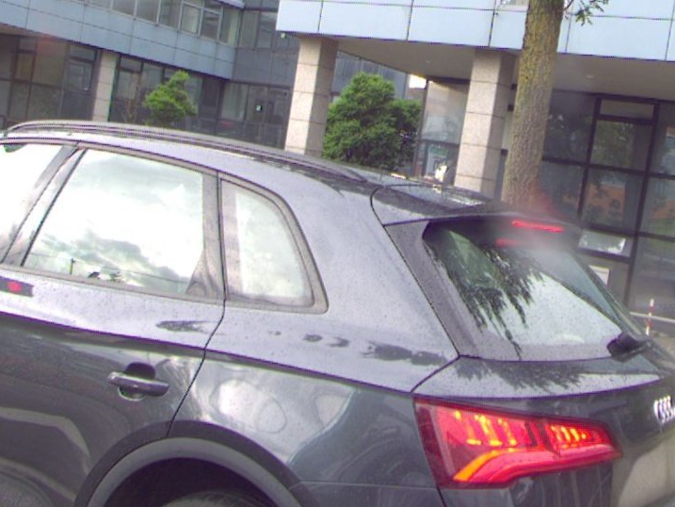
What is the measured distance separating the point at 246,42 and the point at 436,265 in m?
44.7

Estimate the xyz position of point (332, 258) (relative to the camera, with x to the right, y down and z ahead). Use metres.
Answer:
(-0.01, 0.01, 2.47)

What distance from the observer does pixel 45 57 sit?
43215mm

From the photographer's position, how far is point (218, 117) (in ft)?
148

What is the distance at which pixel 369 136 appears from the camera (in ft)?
95.5

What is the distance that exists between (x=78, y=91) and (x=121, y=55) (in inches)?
102

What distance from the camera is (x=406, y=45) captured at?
21.5 m

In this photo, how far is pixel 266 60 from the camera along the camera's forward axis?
43.4 metres

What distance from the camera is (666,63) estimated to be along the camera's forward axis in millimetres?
17405

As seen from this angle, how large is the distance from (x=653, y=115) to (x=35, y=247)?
24.1m

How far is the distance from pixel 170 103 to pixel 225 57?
859 centimetres

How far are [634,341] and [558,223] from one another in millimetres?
428

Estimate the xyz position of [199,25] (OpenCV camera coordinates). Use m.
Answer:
(-6.27, -9.99, 42.39)

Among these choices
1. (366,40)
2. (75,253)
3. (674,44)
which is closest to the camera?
(75,253)

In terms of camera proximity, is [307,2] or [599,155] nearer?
[307,2]

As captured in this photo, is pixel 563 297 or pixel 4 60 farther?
pixel 4 60

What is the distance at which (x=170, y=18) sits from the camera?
1713 inches

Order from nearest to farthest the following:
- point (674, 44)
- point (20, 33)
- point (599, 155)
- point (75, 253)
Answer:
point (75, 253)
point (674, 44)
point (599, 155)
point (20, 33)

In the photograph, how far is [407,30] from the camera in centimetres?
2060

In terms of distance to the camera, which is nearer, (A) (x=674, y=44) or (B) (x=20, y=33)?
(A) (x=674, y=44)

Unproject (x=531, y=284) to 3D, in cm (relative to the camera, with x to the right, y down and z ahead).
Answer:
(71, 11, 336)

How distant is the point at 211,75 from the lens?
144 ft

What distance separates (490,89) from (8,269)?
17847 mm
